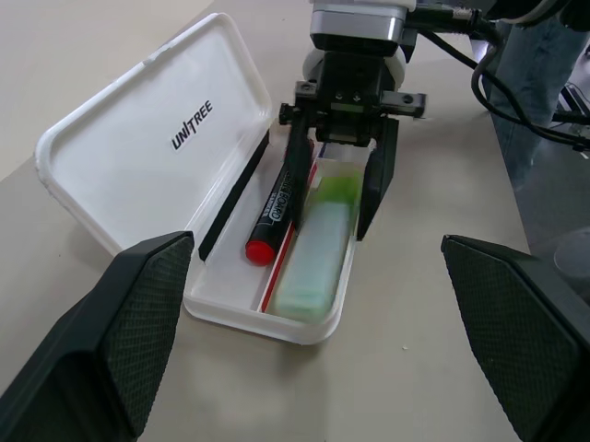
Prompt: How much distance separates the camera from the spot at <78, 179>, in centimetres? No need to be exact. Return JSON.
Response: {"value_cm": 16}

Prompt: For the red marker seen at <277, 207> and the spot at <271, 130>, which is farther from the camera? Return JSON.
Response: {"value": "spot at <271, 130>"}

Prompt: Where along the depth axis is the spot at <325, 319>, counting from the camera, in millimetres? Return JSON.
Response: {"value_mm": 182}

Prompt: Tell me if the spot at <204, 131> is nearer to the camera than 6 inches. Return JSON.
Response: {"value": false}

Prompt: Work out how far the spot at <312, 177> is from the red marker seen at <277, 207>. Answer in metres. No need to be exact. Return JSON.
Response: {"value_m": 0.04}

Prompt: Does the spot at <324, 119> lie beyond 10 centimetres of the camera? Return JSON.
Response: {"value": true}

